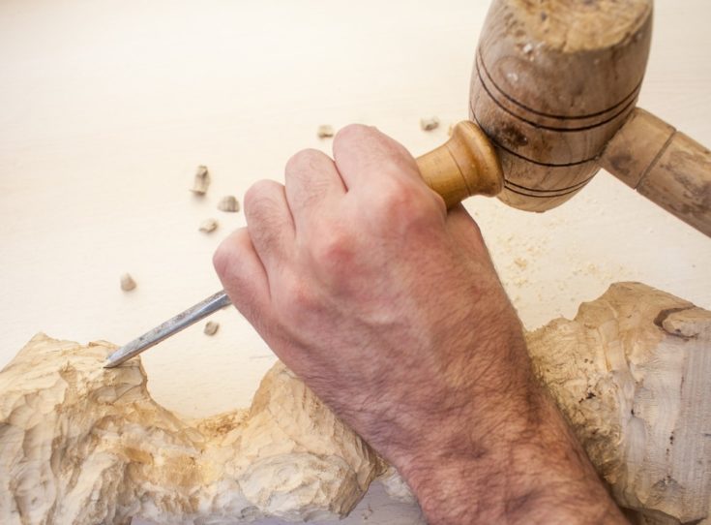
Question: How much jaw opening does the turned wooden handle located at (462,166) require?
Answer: 3 centimeters wide.

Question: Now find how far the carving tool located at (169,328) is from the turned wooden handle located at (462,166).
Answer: roughly 15 centimeters

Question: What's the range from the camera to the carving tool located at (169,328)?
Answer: 46 centimeters.

